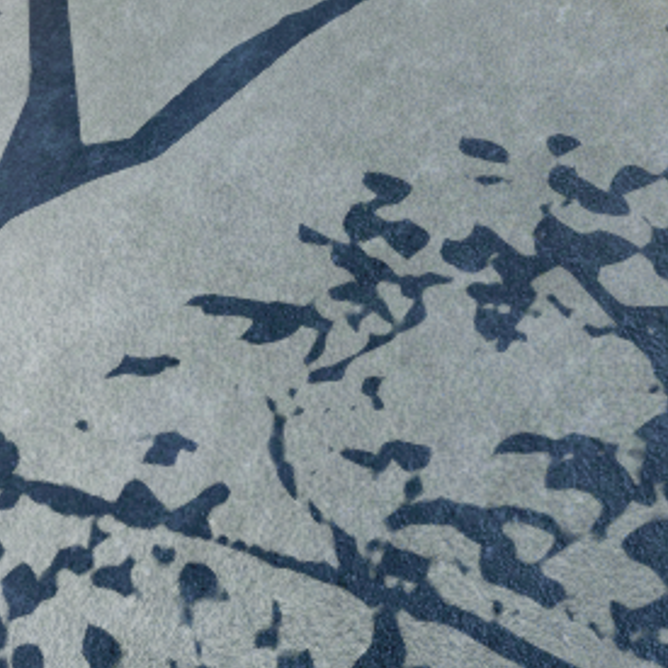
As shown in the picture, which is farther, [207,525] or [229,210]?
[229,210]

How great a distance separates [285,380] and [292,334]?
0.15 m

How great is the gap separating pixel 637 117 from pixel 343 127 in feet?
3.55

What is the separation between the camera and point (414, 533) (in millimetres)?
2232

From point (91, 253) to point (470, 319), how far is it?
55.4 inches

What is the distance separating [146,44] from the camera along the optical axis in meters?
3.34

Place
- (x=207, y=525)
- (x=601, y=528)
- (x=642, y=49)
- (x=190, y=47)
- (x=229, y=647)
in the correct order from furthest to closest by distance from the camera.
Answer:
(x=190, y=47), (x=642, y=49), (x=207, y=525), (x=229, y=647), (x=601, y=528)

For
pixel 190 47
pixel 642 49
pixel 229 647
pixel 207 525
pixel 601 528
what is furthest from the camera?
pixel 190 47

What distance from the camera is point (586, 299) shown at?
2343 millimetres

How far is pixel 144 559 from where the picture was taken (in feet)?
7.93

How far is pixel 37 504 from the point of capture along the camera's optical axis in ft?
8.46

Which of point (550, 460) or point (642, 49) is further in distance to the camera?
point (642, 49)

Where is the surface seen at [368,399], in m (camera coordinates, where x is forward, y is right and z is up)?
(2.42, 0.12, -0.18)

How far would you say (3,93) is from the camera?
11.2 ft

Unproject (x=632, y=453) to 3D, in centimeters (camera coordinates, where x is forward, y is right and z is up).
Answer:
(214, 83, -32)

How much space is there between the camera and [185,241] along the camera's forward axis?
112 inches

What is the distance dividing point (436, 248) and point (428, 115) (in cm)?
58

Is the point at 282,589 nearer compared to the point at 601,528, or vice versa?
the point at 601,528

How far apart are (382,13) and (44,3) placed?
1666 millimetres

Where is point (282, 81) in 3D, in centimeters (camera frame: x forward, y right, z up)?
(305, -20, 102)

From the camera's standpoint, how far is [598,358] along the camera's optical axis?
2.27 m

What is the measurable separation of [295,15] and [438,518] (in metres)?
2.14

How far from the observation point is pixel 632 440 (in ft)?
7.06
